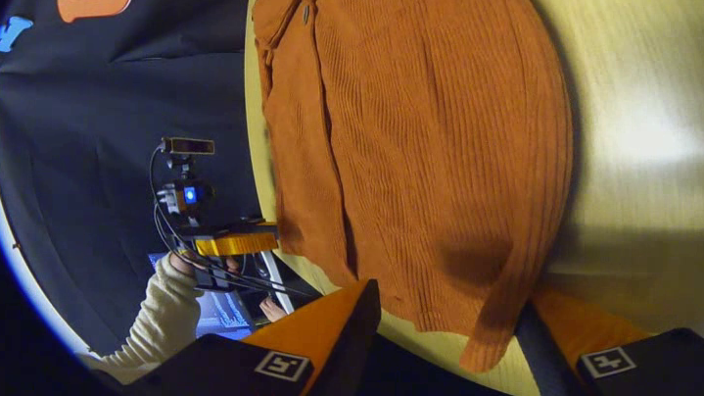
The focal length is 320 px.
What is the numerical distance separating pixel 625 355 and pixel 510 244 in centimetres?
7.5

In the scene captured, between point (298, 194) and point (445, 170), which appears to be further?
point (298, 194)

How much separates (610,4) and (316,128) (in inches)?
9.42

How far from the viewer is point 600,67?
74 mm

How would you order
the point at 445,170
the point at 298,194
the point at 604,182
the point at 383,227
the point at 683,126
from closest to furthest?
the point at 683,126 → the point at 604,182 → the point at 445,170 → the point at 383,227 → the point at 298,194

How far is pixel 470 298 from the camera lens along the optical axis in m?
0.145

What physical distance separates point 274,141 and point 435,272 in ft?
1.131

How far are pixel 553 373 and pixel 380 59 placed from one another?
0.626 ft

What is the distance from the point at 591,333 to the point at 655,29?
11.6 centimetres

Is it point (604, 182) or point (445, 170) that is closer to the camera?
point (604, 182)

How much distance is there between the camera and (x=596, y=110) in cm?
8.1

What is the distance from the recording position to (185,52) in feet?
2.815

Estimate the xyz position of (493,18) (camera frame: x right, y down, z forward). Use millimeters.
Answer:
(54, -83, 100)

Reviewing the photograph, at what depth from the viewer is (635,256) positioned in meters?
0.079

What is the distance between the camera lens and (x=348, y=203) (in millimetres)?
248

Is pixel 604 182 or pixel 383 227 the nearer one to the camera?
pixel 604 182

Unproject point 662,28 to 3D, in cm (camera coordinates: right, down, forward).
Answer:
(9.4, -5.8, 4.8)

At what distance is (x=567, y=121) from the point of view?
0.280 feet

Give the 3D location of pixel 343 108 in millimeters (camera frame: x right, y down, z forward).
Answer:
(-8, -72, 221)

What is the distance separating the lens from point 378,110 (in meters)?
0.183

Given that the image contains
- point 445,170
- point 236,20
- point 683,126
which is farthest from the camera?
point 236,20

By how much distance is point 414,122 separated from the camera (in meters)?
0.157

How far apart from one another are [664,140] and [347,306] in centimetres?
13.7
